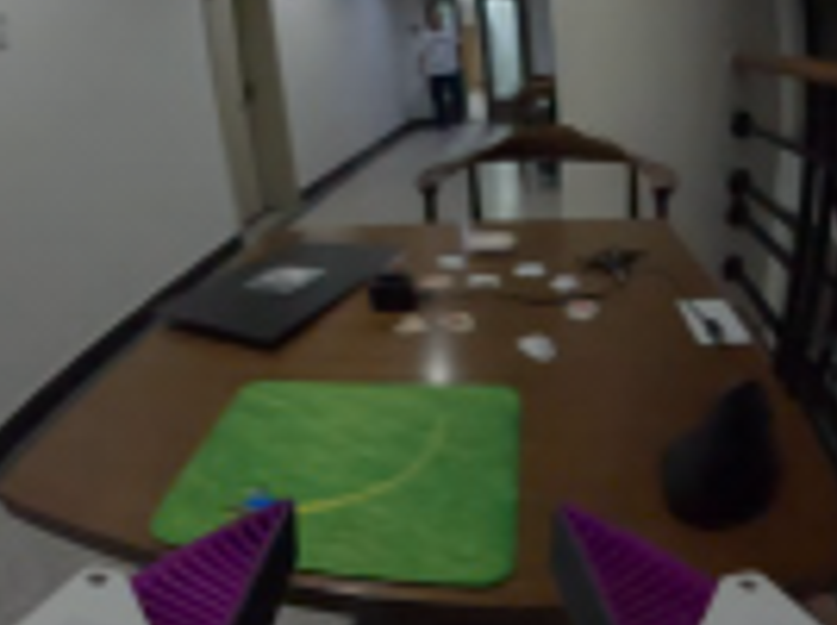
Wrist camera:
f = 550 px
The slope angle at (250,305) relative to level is 1°.
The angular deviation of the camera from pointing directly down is 64°.
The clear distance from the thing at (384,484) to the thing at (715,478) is 10 centimeters.
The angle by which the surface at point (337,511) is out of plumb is 90°.
